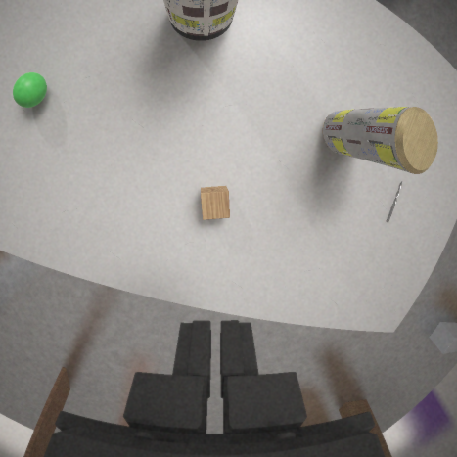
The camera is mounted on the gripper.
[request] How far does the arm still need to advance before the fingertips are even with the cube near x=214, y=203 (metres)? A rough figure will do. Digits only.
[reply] 0.18
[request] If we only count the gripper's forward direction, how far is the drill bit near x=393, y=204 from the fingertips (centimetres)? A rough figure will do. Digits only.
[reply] 21
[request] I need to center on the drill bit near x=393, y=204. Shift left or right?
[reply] right
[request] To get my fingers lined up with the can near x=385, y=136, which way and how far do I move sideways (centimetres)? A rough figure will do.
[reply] right by 13
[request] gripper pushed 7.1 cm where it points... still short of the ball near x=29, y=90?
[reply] yes
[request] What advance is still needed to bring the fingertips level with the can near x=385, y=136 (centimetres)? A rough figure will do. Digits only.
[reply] 10
